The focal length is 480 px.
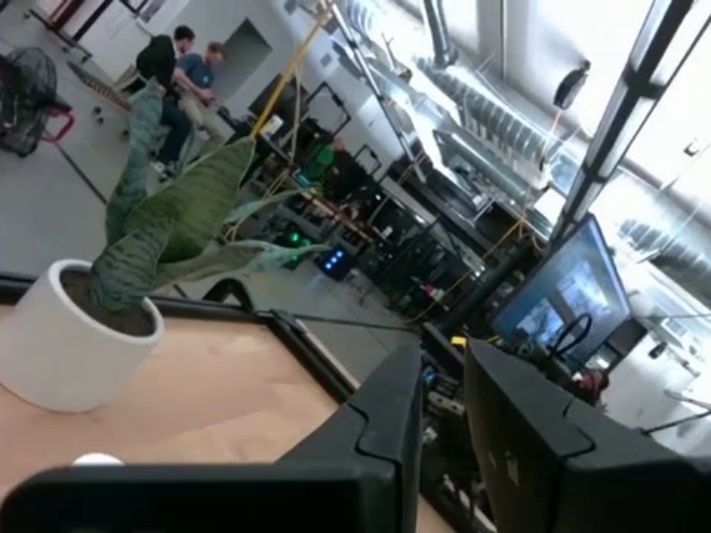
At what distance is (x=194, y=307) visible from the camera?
0.66m

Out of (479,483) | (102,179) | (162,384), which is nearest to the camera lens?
(162,384)

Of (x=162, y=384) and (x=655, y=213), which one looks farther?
(x=655, y=213)

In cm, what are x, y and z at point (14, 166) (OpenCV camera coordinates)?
(-179.0, -52.6, 266.6)

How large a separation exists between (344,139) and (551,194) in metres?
2.04

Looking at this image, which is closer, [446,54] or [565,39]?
[565,39]

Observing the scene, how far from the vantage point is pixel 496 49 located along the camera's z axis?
3852 millimetres

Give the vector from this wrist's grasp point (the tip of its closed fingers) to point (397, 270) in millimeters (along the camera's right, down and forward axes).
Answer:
(399, 17, 4531)

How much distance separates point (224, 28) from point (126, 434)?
463.9 cm

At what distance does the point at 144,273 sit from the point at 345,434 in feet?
1.09

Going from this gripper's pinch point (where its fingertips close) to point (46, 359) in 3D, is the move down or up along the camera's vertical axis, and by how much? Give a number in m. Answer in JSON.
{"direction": "down", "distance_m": 0.044}

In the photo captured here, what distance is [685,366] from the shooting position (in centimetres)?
380.2

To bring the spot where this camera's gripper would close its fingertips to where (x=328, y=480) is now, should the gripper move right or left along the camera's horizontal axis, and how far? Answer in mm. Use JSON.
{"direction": "left", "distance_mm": 21}

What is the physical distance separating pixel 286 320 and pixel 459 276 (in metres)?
3.86

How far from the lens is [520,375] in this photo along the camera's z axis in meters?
0.08

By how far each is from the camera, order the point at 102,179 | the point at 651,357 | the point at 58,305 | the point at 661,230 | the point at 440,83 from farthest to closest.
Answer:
the point at 440,83, the point at 651,357, the point at 661,230, the point at 102,179, the point at 58,305

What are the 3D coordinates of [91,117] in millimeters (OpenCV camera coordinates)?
(-2063, -1168, 3931)

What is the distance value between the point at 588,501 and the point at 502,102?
439.0 cm

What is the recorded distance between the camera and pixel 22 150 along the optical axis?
2.76m

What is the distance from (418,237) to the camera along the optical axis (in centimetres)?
463.0

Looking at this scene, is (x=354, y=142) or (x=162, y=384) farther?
(x=354, y=142)

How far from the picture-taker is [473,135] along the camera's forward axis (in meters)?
4.57

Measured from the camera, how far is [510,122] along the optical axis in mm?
4058

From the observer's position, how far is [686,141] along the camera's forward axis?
9.788ft

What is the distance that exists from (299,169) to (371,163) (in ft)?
2.31

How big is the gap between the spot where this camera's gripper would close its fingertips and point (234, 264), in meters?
0.28

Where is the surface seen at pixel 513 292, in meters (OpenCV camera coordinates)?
(0.414, 0.068, 1.226)
